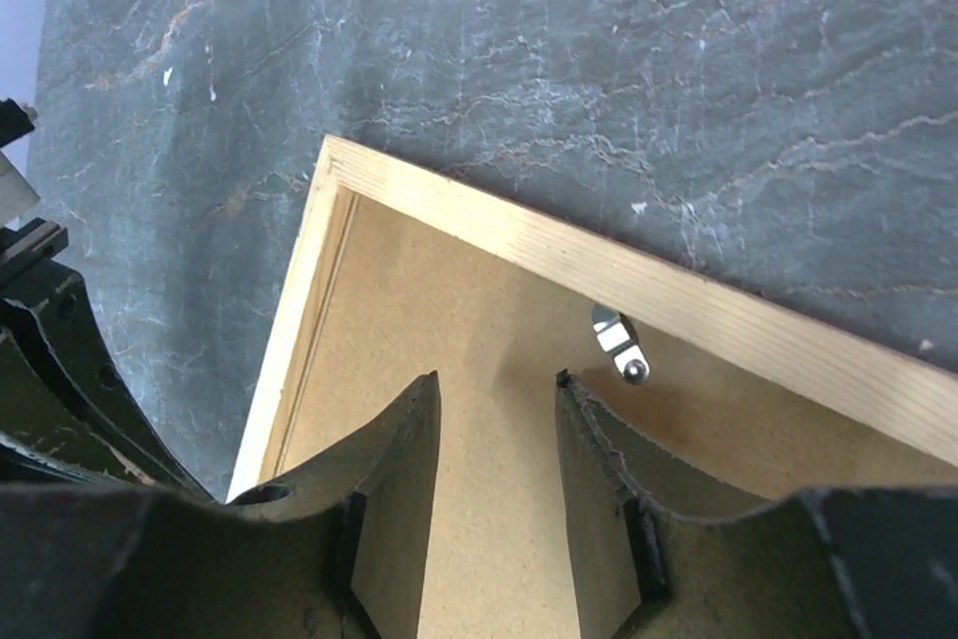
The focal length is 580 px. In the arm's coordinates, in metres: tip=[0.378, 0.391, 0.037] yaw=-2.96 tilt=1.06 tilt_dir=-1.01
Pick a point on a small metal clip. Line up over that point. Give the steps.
Small metal clip: at (612, 326)
Where the gripper would land: (531, 383)
Gap right in the image ~ 0.025 m
Gap up in the image ~ 0.016 m
Image right, in the arm's axes = (cos(yaw), sin(yaw)) = (cos(-2.96), sin(-2.96)) = (-0.984, -0.181)
Image up, in the arm's axes = (-sin(yaw), cos(yaw)) = (0.181, -0.984)
Move = gap right * image right + gap up * image up = 0.025 * (-0.984, -0.181) + 0.016 * (0.181, -0.984) = (-0.022, -0.020) m
Goal = tip + move = (0.378, 0.391) + (-0.022, -0.020) = (0.356, 0.371) m
Distance to move = sqrt((-0.022)**2 + (-0.020)**2) = 0.030 m
Lined up already (within 0.02 m)? 0.030 >= 0.02, so no
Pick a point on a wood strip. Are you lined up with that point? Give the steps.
Wood strip: at (942, 413)
Where the gripper would land: (531, 383)
Gap right in the image ~ 0.093 m
Gap up in the image ~ -0.003 m
Image right, in the arm's axes = (cos(yaw), sin(yaw)) = (cos(-2.96), sin(-2.96)) = (-0.984, -0.181)
Image up, in the arm's axes = (-sin(yaw), cos(yaw)) = (0.181, -0.984)
Move = gap right * image right + gap up * image up = 0.093 * (-0.984, -0.181) + (-0.003) * (0.181, -0.984) = (-0.092, -0.014) m
Goal = tip + move = (0.378, 0.391) + (-0.092, -0.014) = (0.286, 0.377) m
Distance to move = sqrt((-0.092)**2 + (-0.014)**2) = 0.093 m
Lined up (within 0.02 m)? 0.093 >= 0.02, so no
